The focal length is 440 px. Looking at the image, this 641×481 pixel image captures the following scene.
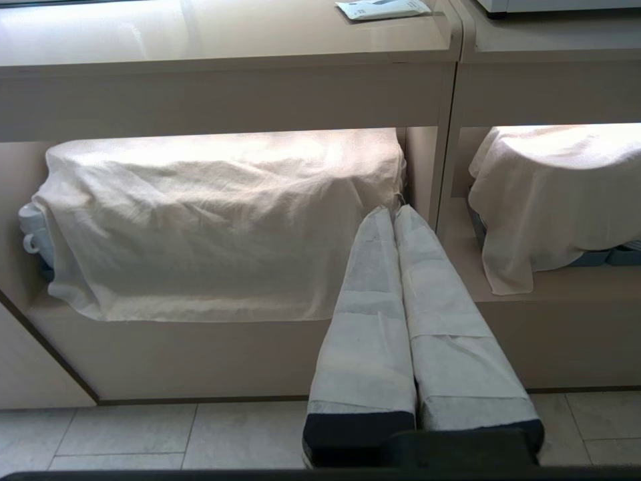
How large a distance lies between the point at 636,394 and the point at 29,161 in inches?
62.00

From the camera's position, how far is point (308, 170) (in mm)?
872

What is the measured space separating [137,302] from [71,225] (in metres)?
0.200

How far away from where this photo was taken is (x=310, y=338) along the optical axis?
3.192 ft

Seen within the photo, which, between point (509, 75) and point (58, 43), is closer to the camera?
point (509, 75)

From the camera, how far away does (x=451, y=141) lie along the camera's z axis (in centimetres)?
62.5

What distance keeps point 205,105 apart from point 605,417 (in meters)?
1.191

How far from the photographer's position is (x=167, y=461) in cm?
109.8

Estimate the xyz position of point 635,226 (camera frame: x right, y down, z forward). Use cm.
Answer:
(62.9, -2.9, 81.2)

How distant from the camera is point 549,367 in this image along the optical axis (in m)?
1.029

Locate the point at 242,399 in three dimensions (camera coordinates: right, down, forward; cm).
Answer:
(-20.4, 42.5, 117.8)

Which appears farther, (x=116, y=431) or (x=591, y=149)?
(x=116, y=431)

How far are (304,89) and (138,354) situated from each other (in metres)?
0.766

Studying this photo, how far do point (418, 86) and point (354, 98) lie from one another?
8.7 cm

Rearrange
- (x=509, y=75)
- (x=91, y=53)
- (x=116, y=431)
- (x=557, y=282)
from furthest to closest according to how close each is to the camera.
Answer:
(x=116, y=431) → (x=557, y=282) → (x=91, y=53) → (x=509, y=75)

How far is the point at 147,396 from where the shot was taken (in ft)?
3.855

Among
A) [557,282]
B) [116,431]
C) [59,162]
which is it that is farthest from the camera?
[116,431]

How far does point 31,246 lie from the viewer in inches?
36.11

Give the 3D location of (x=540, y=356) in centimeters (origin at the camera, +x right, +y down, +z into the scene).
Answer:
(53.1, 27.9, 99.7)

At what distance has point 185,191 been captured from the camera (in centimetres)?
90.1

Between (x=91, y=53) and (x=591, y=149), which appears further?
(x=591, y=149)

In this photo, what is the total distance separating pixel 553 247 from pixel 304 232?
0.506 meters

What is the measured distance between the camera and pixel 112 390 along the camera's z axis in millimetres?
1158
